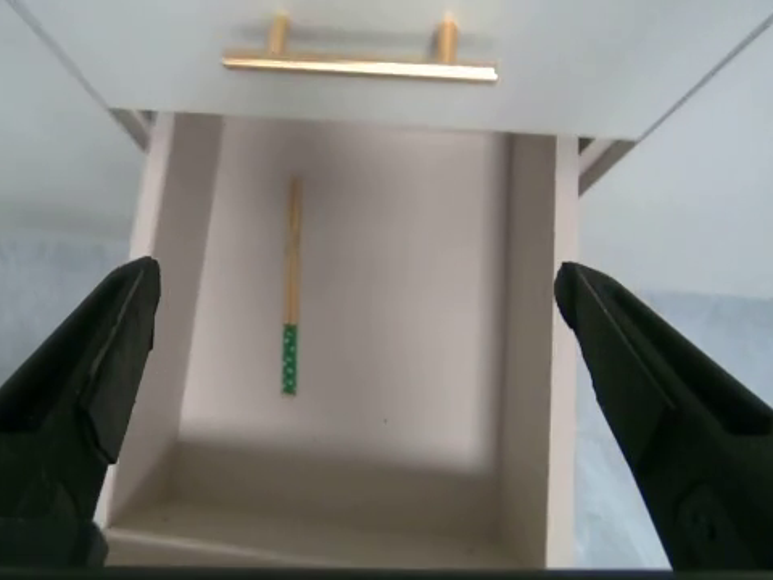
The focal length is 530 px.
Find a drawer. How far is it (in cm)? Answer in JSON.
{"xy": [603, 58], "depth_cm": 30.1}
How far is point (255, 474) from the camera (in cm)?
51.4
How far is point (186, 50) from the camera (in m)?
0.315
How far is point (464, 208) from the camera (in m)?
0.540
